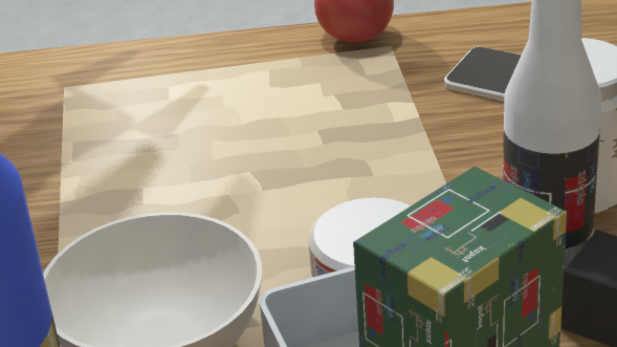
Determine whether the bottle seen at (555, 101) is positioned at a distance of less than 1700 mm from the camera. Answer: Yes
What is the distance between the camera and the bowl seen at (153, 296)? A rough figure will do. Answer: Approx. 877 mm
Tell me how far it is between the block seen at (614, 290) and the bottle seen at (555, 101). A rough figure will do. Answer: Approx. 122 mm
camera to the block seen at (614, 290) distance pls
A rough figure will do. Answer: Approx. 794 mm
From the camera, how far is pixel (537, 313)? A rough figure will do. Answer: Approx. 671 mm
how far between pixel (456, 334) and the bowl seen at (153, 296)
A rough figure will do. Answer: Approx. 307 mm
